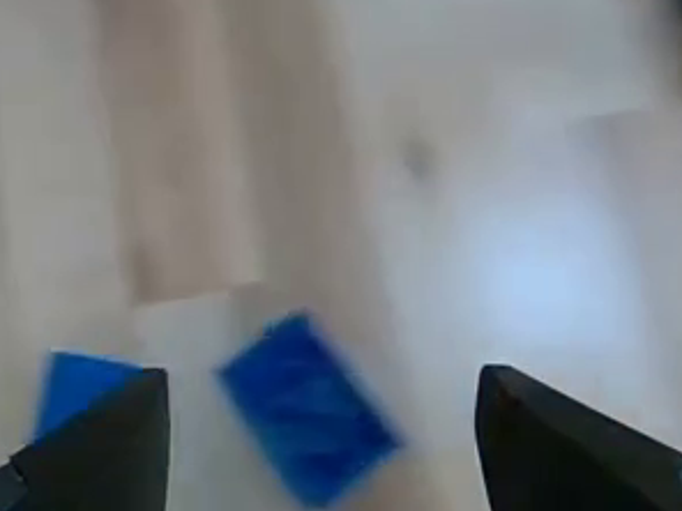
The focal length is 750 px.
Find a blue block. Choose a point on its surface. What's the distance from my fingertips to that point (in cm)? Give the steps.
Where the fingertips would meet: pixel (316, 404), depth ≈ 10.9 cm
Blue block: pixel (305, 406), depth ≈ 21.0 cm
Forward = object depth − fingertip depth = 21.0 − 10.9 = 10.1 cm
Right of the fingertips ≈ 0.7 cm
Down from the fingertips ≈ 1.8 cm
Straight-line distance = √(forward² + right² + down²) = √(10.1² + 0.7² + 1.8²) = 10.3 cm
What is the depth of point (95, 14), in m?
0.28
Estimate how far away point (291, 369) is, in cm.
21.4
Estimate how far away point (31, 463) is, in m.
0.07
